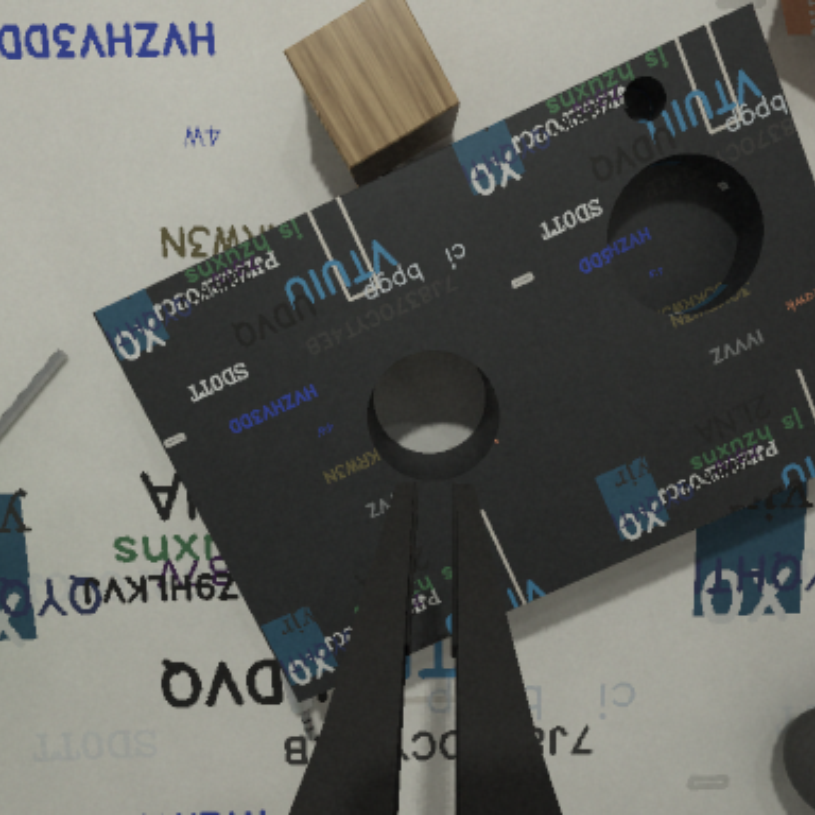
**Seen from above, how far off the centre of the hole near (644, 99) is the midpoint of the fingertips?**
12 centimeters.

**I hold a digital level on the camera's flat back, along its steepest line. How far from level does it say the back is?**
9 deg.

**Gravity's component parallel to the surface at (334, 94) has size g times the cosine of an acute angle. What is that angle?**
90 deg.

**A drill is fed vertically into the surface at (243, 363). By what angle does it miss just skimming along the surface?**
90 deg.

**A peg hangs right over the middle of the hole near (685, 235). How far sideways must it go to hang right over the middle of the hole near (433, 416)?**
9 centimeters.

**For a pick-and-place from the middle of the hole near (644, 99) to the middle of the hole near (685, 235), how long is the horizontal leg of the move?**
4 centimeters.

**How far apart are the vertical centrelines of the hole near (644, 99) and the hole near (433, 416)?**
11 centimeters.

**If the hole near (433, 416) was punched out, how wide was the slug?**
4 centimeters.

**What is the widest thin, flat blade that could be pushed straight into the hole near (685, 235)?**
5 centimeters.

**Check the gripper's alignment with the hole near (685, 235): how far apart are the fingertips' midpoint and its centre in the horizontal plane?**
10 centimeters.

